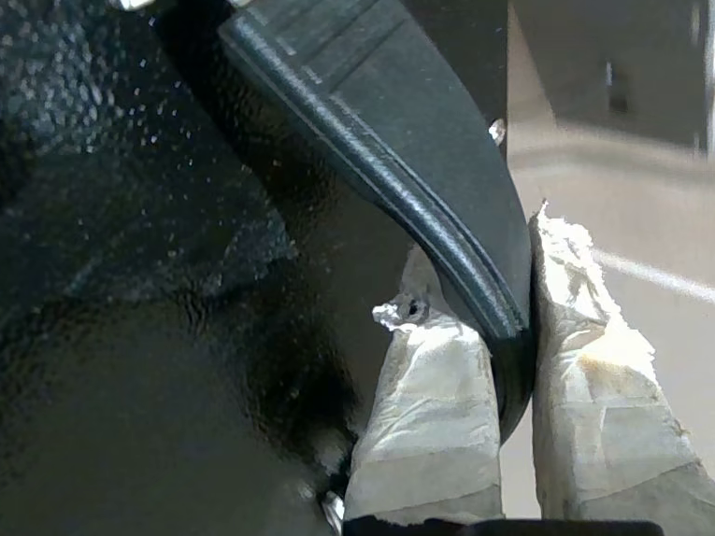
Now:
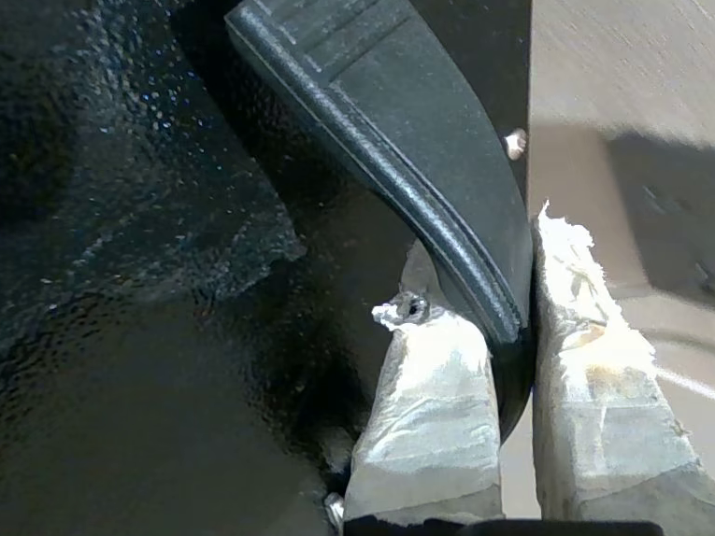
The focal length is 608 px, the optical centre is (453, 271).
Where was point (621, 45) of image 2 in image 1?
out of view
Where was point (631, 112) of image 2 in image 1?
out of view
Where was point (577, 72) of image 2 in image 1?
out of view
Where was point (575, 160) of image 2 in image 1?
out of view
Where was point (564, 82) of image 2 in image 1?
out of view
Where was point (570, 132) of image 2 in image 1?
out of view
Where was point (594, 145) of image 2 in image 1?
out of view
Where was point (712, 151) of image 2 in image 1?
out of view
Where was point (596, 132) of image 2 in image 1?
out of view
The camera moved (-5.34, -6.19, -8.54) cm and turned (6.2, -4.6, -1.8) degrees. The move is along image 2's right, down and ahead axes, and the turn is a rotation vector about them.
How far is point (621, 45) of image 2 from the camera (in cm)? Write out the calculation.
Match in image 1: out of view, so can't triangulate
Depth by eye ≈ 26.4 cm
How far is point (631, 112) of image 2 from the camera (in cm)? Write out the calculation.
Match in image 1: out of view, so can't triangulate
Depth by eye ≈ 29.9 cm
